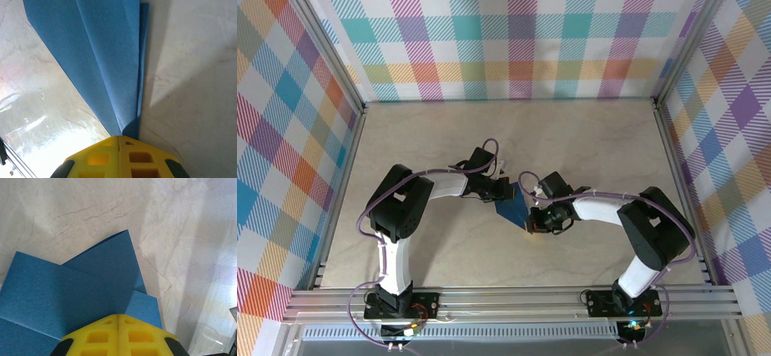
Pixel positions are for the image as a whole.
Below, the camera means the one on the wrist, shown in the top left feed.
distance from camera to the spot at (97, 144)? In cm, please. 7.9
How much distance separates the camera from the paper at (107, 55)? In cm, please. 7.6
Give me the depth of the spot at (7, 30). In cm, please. 13.5
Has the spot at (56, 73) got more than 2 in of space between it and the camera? Yes
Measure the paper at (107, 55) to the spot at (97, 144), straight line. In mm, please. 48
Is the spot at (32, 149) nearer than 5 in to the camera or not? No
